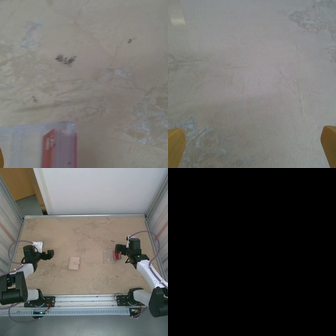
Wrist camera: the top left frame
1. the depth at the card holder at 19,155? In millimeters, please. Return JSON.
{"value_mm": 223}
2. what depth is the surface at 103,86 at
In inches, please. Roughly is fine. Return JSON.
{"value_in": 10}
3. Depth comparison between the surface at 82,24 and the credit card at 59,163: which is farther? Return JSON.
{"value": "surface at 82,24"}
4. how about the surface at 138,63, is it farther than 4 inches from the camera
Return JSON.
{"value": true}
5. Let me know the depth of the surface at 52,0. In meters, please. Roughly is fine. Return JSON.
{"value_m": 0.32}
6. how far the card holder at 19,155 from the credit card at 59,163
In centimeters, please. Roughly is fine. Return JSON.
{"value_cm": 11}
